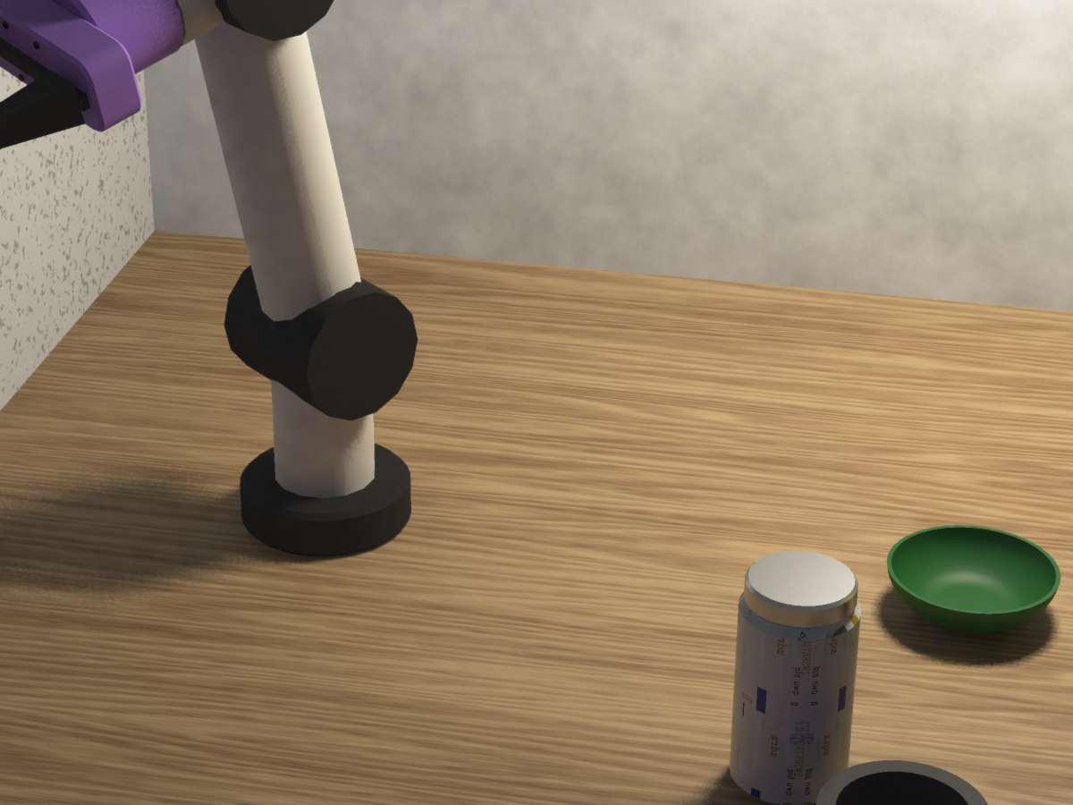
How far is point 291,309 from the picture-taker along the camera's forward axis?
164.2 cm

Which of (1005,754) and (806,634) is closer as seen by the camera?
(806,634)

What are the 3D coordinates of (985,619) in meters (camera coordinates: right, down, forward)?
(0.291, 0.141, 1.592)

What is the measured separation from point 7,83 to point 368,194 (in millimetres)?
401

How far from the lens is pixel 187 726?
5.003 ft

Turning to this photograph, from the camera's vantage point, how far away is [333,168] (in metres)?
1.613

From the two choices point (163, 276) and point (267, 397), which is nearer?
point (267, 397)

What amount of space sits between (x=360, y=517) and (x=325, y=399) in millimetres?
97

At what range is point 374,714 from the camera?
153.9cm

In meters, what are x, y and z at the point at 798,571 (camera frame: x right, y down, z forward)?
(0.152, 0.098, 1.425)

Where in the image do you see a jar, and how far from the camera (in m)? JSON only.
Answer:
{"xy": [794, 676], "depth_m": 1.407}

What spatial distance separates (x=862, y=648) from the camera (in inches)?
63.46

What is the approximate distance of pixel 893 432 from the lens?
1.883 meters

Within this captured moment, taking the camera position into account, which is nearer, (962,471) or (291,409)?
(291,409)

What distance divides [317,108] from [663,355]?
504 mm

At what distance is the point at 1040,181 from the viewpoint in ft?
6.678

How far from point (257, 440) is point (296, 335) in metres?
0.240

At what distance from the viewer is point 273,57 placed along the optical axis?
5.054ft
